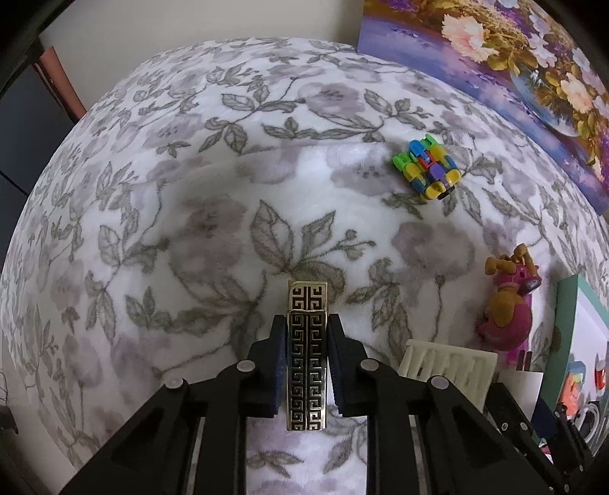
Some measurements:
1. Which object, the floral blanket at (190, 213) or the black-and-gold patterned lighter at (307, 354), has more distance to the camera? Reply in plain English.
As for the floral blanket at (190, 213) and the black-and-gold patterned lighter at (307, 354), the farther away is the floral blanket.
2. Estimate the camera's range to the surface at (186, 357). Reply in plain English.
Relative to the camera, the surface at (186, 357) sits at a depth of 0.122m.
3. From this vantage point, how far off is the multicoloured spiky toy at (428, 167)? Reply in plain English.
The multicoloured spiky toy at (428, 167) lies at roughly 0.127m from the camera.
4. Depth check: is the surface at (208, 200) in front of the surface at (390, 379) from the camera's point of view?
no
